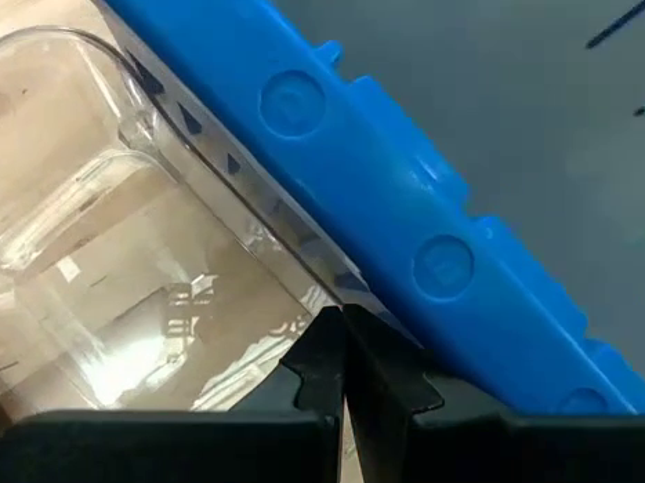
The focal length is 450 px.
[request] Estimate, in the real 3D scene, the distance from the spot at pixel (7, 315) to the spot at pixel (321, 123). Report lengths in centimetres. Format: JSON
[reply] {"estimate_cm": 24.9}
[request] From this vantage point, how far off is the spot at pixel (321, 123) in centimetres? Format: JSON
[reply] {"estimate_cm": 6.9}
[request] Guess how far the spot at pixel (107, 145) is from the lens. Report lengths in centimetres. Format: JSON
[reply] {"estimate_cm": 25.1}
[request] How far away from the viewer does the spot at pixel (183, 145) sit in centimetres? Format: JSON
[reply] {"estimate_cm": 25.9}
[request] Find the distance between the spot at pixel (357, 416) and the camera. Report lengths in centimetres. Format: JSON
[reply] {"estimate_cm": 8.8}
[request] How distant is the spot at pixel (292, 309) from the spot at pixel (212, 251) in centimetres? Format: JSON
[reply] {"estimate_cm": 5.9}
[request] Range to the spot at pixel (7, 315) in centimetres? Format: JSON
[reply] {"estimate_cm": 23.7}
